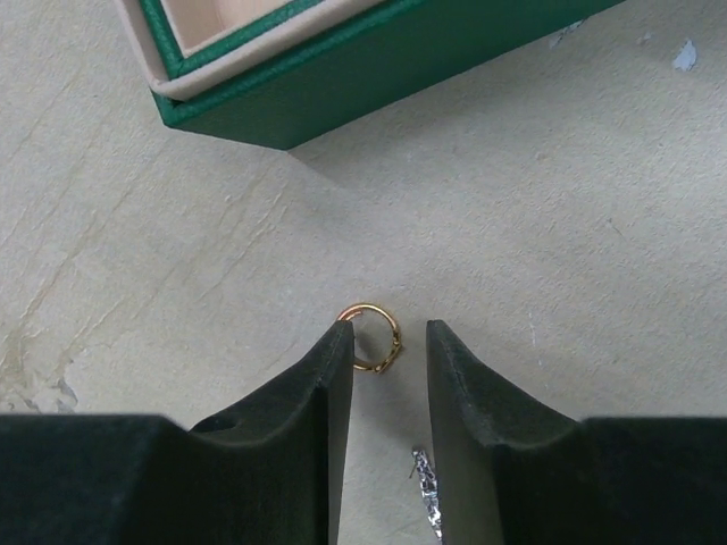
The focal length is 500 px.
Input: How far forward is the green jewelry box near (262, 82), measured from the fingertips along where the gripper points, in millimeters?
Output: About 7 millimeters.
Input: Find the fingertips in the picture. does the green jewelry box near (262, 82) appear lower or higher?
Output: Higher.
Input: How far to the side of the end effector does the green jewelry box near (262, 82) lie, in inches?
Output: Left: 0.9 inches.
